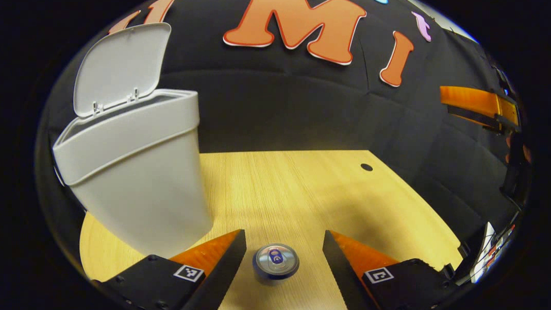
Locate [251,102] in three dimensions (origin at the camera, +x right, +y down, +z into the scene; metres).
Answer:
(-0.075, -0.183, 0.482)

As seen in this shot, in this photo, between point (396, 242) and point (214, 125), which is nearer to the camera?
point (396, 242)

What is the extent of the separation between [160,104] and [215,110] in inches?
13.48

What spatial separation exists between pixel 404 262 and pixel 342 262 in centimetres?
4.7

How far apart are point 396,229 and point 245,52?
2.309 ft

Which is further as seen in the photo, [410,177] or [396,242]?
[410,177]

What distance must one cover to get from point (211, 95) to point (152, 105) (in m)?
0.330

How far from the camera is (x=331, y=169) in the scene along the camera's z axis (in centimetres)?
57.6

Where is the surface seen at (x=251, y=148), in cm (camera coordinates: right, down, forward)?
(-9.0, -3.0, 60.4)

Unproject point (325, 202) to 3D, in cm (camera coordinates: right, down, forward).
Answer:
(13.9, 14.8, 42.6)

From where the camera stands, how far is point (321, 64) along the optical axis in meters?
0.429

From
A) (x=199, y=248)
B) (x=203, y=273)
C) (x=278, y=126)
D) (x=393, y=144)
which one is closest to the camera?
(x=203, y=273)

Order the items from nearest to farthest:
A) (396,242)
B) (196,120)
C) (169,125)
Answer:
(169,125), (196,120), (396,242)

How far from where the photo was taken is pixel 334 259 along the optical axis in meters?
0.102

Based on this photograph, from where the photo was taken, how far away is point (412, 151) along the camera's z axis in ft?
2.665

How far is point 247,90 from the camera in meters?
0.450

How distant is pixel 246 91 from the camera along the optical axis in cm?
45.3

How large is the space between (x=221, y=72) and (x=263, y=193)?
404mm

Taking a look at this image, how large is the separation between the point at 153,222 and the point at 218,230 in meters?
0.164

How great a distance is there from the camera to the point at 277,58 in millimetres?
396

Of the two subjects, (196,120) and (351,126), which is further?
(351,126)

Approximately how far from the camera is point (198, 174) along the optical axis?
25.4 cm

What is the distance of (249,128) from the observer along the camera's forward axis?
548 mm
